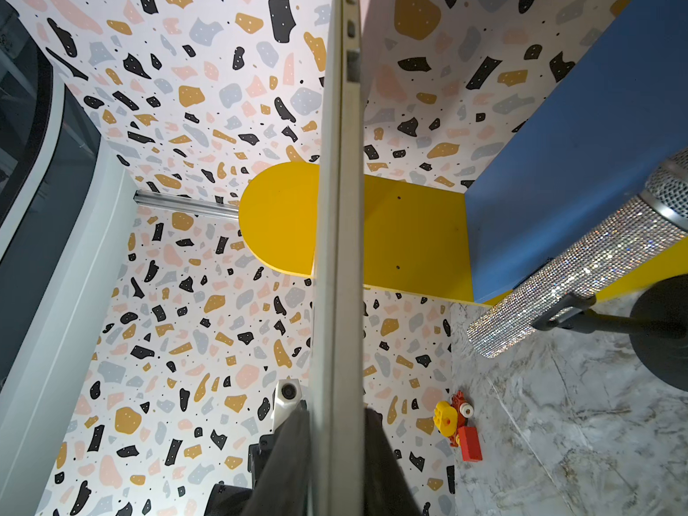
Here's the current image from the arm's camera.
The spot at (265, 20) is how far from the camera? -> 0.422 m
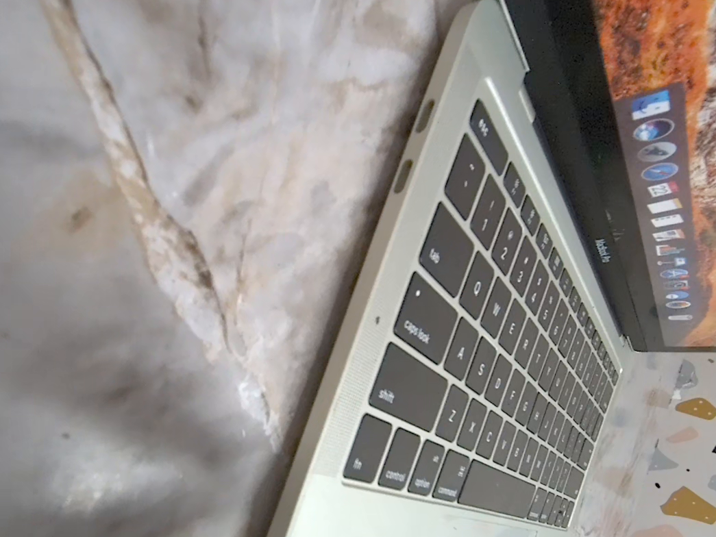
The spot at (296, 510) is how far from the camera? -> 0.103 m
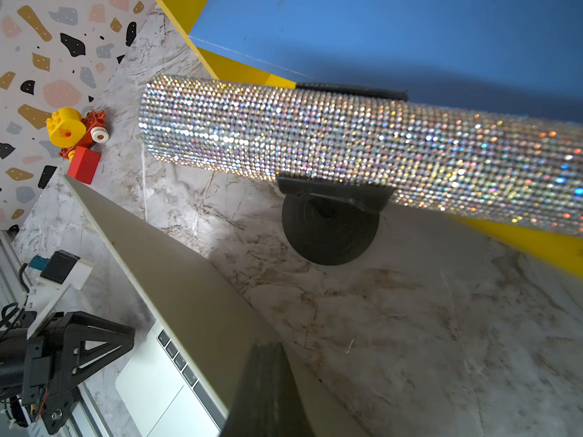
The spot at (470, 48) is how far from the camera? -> 0.157 m
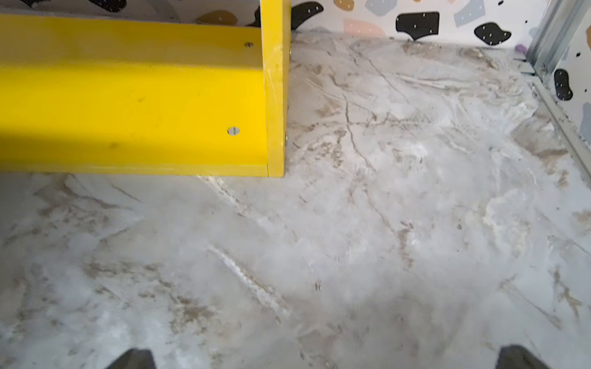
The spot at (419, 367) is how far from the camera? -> 0.201 m
